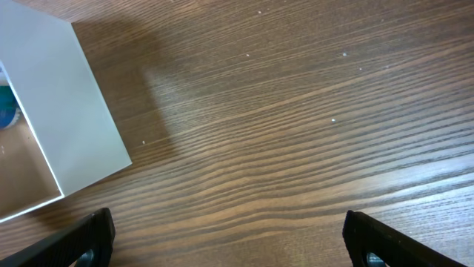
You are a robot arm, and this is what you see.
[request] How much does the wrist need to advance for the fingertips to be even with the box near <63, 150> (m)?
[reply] Ignoring sideways offset, the box near <63, 150> is ahead of the fingertips along the tool axis by 0.113 m.
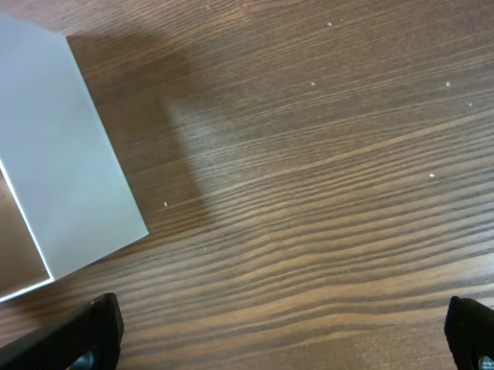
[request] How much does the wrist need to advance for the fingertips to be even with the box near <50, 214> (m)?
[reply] Ignoring sideways offset, the box near <50, 214> is ahead of the fingertips along the tool axis by 0.113 m.
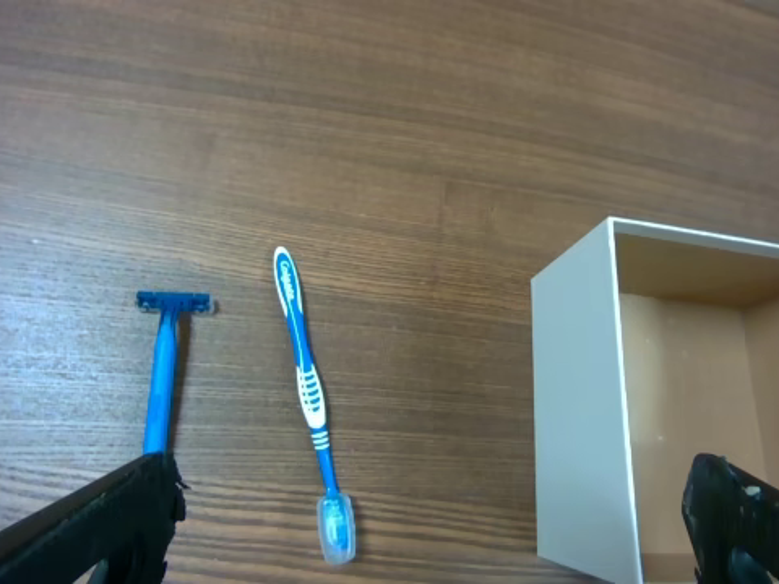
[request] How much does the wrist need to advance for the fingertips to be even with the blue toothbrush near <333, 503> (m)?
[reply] Ignoring sideways offset, the blue toothbrush near <333, 503> is ahead of the fingertips along the tool axis by 0.137 m.
